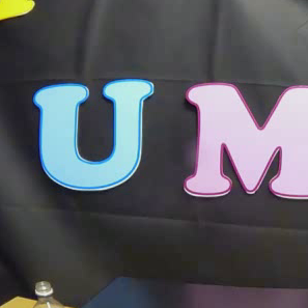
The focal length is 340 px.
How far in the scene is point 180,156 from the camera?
2.738 ft

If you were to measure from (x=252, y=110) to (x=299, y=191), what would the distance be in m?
0.258

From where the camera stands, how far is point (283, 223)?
2.512 ft

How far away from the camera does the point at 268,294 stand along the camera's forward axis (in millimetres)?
421

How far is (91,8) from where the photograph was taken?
90.8cm

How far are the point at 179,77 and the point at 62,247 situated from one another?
58.8 centimetres

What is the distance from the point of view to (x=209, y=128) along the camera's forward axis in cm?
82.7

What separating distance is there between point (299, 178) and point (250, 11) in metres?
0.541

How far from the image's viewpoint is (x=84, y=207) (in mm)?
860

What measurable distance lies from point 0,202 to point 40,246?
17.3 centimetres

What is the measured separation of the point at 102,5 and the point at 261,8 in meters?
0.450

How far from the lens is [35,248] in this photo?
848 millimetres

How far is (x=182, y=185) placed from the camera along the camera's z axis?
82.6 centimetres

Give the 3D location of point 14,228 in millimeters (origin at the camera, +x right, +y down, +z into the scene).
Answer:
(-387, 214, 853)

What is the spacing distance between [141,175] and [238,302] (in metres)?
0.496

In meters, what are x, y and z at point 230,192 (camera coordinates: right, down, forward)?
(0.184, 0.105, 0.801)

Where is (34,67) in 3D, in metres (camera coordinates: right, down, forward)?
(-0.351, -0.290, 0.916)

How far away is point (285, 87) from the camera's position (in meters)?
0.803

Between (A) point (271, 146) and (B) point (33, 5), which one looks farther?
(B) point (33, 5)
